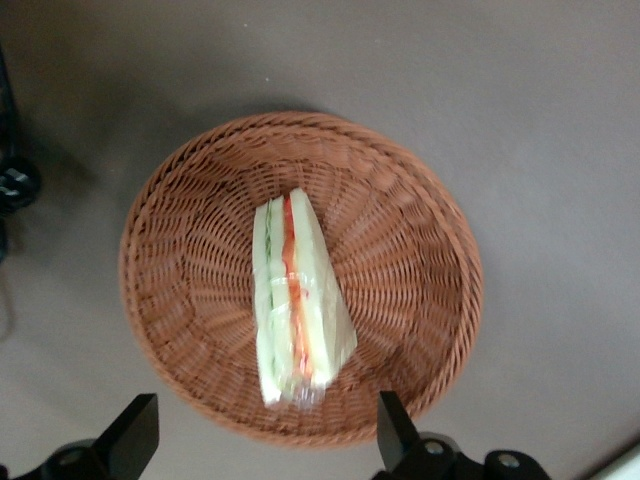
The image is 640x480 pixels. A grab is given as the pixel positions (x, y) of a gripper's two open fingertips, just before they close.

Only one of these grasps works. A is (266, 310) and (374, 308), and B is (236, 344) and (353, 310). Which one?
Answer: B

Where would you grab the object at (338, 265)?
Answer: [[235, 345], [361, 343]]

